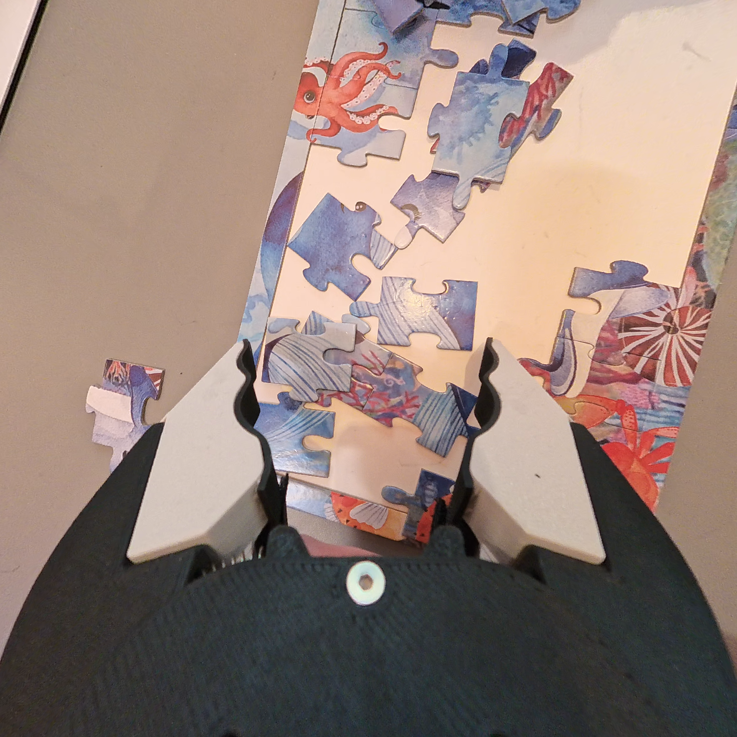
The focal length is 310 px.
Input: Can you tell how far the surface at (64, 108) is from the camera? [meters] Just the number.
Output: 0.173
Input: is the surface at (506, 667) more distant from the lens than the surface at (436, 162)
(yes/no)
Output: No
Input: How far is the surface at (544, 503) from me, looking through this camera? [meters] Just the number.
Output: 0.065
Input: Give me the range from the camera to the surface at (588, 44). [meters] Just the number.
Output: 0.146
